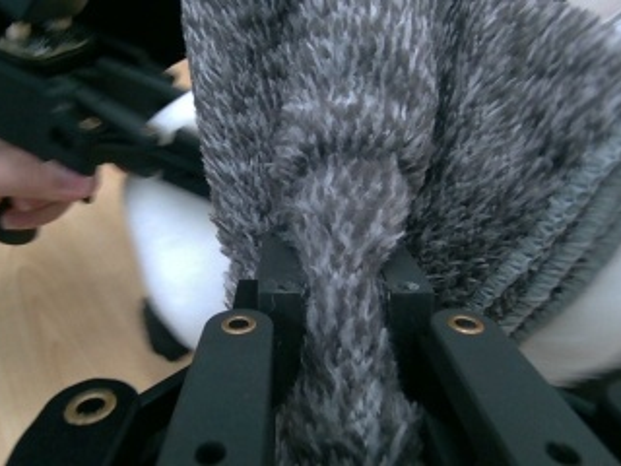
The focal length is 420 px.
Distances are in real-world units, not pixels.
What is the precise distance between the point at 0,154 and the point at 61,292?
0.556ft

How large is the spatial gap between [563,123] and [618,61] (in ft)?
0.051

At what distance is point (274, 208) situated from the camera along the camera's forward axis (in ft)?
0.309

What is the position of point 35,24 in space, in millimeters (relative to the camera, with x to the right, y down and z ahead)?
(-104, -79, 154)

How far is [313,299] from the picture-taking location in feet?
0.260

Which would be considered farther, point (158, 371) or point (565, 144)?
point (158, 371)

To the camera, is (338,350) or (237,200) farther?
(237,200)

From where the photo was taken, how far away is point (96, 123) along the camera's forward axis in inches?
6.04

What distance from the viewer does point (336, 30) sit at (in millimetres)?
87

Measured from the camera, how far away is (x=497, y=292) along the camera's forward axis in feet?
0.380

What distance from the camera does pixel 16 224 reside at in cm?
20.2

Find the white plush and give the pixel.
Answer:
(173, 253)

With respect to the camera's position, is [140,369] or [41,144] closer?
[41,144]

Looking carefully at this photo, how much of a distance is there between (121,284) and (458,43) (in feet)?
0.916

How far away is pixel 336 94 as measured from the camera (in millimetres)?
86

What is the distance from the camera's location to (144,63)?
202 mm

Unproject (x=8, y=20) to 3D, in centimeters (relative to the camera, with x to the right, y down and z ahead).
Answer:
(-11.3, -8.0, 15.2)

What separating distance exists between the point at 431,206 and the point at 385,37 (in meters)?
0.046
